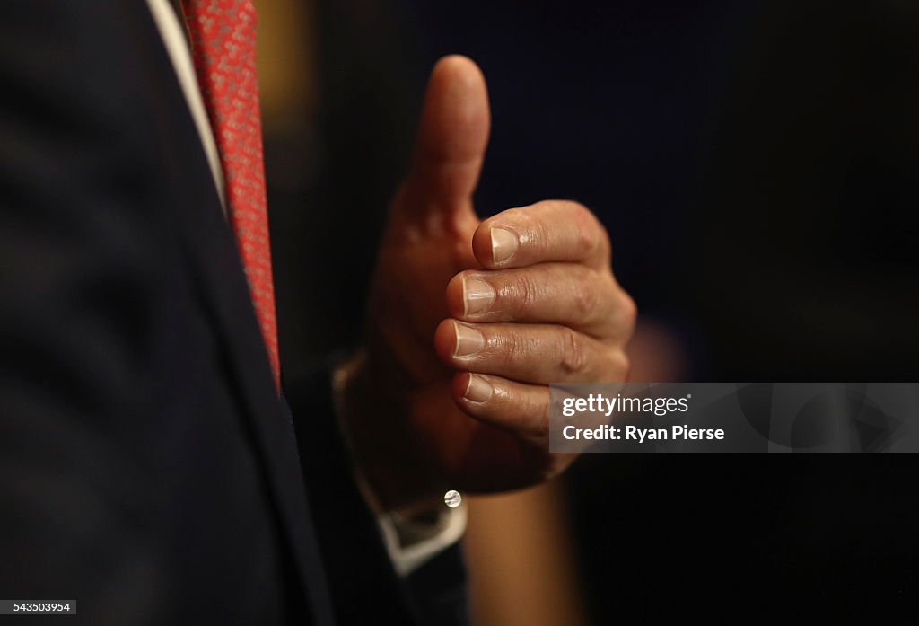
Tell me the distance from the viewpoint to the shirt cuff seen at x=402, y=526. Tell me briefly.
Roughly 30.8 cm.

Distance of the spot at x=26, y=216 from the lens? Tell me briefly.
About 16.6 cm.

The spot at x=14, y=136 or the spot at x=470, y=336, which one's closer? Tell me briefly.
The spot at x=14, y=136, I think.

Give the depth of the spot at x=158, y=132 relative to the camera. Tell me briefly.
About 17.5 cm from the camera.

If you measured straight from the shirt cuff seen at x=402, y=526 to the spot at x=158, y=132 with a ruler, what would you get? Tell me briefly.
Roughly 18.2 cm in a straight line.

